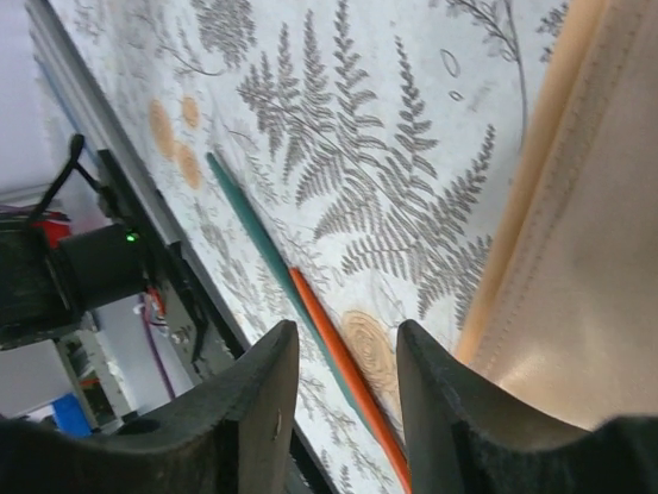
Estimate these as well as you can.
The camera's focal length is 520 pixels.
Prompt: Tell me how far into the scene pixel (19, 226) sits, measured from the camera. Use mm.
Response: 385 mm

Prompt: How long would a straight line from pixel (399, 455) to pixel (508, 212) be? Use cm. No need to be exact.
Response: 13 cm

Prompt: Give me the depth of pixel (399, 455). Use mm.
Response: 227 mm

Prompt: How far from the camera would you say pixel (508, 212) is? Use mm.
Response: 146 mm

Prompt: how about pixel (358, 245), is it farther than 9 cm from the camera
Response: yes

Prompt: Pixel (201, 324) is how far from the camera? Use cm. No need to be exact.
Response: 39 cm

